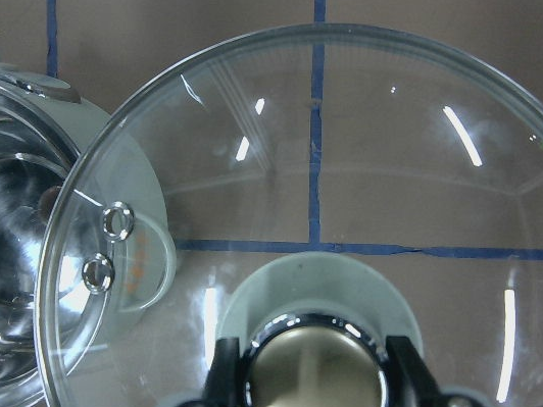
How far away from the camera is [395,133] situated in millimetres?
417

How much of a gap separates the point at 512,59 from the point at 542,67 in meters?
0.03

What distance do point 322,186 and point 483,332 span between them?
0.644 feet

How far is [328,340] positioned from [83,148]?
23.3 centimetres

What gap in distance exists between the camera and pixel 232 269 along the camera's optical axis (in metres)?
0.41

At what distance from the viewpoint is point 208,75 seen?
0.20 metres

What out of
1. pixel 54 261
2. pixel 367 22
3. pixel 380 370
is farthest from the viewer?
pixel 367 22

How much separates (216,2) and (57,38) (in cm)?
15.0

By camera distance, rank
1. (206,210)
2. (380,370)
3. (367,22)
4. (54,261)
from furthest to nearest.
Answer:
(367,22) > (206,210) > (54,261) > (380,370)

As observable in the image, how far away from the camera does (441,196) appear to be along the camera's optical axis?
42.1 cm

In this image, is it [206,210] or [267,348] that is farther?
[206,210]

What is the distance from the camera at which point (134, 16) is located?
0.43 m

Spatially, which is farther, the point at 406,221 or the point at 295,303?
the point at 406,221

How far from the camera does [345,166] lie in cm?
42.6

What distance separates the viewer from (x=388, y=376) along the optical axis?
137 millimetres

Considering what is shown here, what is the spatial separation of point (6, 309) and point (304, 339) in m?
0.36

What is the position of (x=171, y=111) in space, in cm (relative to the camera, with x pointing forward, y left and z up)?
(21.2, 4.5, 4.1)

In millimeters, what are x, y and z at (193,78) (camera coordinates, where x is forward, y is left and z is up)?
(202, 33, 54)

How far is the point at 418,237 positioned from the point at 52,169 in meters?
0.32

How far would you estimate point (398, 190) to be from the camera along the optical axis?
424 mm

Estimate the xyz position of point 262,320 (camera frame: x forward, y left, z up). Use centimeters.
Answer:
(15.4, 0.3, -3.8)

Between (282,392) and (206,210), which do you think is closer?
(282,392)

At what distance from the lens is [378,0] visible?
40.9 cm
